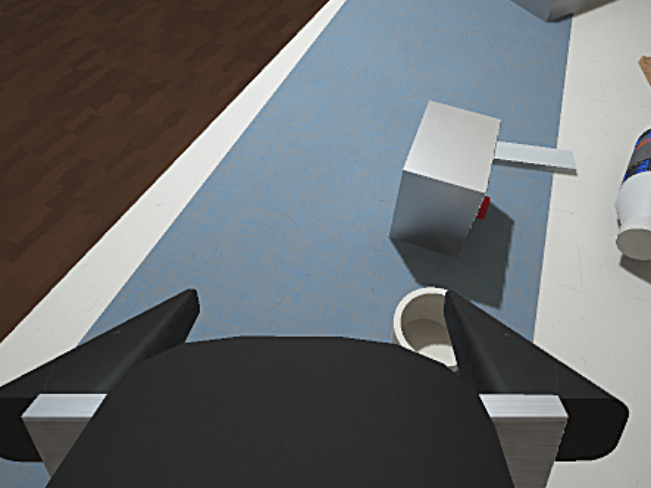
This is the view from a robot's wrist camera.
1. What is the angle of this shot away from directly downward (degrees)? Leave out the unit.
36
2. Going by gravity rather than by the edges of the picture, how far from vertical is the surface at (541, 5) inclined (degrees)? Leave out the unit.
0
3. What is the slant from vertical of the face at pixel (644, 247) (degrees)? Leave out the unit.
0
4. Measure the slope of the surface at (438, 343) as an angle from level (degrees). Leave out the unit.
0
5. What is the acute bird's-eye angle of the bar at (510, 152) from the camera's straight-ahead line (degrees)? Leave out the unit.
83
